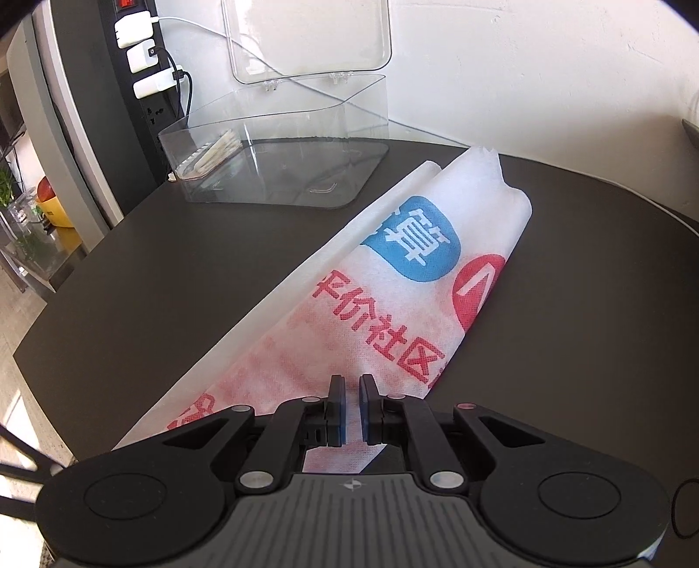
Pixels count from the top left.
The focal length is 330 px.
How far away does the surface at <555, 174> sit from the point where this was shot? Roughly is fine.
34 cm.
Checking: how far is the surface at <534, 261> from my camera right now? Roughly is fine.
25 cm.
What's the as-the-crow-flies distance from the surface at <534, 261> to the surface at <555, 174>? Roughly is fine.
19 cm.
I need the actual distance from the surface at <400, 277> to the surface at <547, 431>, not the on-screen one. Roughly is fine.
14 cm.
